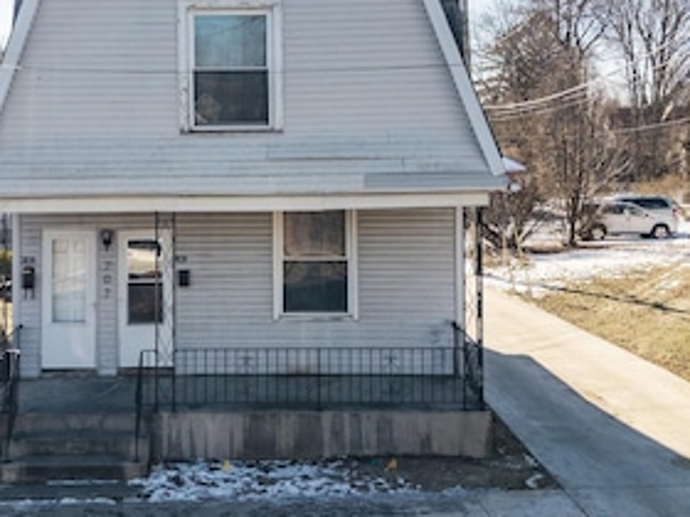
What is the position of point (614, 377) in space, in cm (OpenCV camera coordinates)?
(420, 183, 1609)

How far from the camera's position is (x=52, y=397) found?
38.8 feet

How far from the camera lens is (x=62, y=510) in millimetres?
9716

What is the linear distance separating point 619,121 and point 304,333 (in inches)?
1942

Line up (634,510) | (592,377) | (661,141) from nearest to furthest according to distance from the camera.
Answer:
(634,510)
(592,377)
(661,141)

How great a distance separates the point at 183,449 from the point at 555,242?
27.1m

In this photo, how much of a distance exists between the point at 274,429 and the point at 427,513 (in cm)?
238

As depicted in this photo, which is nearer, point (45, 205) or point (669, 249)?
point (45, 205)

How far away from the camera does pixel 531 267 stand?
30.1 meters

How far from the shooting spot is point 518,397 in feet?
48.7

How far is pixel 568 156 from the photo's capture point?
34.4m

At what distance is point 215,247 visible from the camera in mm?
12637

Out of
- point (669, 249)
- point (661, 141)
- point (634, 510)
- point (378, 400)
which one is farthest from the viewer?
point (661, 141)

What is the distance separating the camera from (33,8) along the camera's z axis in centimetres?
1188

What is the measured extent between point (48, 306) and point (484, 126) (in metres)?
6.12

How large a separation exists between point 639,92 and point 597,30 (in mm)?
4781

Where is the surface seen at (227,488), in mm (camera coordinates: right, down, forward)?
(-1269, 2429, 10583)

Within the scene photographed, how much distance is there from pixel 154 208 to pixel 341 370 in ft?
10.8

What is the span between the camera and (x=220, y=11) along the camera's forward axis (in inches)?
482

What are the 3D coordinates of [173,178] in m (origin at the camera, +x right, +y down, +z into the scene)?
(-2.15, -1.01, 11.99)

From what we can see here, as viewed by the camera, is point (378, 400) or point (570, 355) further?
point (570, 355)

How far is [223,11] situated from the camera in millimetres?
12240

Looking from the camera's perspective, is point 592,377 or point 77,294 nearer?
point 77,294
